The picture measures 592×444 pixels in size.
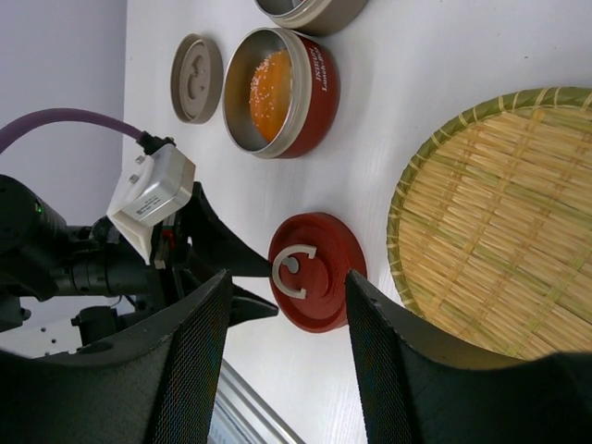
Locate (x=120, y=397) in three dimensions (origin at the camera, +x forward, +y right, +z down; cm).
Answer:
(5.3, -2.6, 2.5)

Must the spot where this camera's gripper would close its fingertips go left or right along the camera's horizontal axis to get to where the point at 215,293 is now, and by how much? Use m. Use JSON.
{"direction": "left", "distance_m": 0.022}

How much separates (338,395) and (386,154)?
23.3 cm

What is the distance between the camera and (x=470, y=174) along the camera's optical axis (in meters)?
0.235

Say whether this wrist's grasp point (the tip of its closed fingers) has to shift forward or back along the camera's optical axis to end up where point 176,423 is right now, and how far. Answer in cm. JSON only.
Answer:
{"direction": "back", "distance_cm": 7.3}

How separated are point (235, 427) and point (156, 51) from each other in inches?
23.65

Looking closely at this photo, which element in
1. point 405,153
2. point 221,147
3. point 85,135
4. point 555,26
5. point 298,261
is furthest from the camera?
point 85,135

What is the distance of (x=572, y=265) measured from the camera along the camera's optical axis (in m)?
0.202

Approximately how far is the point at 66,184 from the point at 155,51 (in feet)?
1.204

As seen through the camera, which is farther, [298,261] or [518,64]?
[298,261]

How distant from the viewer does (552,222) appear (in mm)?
208

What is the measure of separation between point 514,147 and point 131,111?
690 mm

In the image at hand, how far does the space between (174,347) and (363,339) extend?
58 millimetres

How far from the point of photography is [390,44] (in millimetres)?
284

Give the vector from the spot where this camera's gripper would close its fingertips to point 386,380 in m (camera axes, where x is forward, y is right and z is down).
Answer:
(-0.064, 0.025, 0.016)

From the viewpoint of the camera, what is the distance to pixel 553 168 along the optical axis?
0.668 ft

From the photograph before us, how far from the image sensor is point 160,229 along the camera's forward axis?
25.5 centimetres

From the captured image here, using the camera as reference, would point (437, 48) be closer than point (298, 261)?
Yes

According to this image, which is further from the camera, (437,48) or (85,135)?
(85,135)

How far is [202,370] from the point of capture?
97 mm

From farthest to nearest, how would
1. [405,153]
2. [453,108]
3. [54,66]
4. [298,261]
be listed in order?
[54,66] > [298,261] > [405,153] > [453,108]

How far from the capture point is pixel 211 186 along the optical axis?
0.502m

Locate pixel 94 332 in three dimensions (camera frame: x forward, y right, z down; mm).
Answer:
(564, -316, 169)

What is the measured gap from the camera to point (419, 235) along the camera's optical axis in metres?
0.262

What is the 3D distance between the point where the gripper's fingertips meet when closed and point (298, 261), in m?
0.209

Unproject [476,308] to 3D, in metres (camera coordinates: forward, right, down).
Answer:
(0.239, 0.120, 0.055)

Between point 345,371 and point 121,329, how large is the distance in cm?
42.0
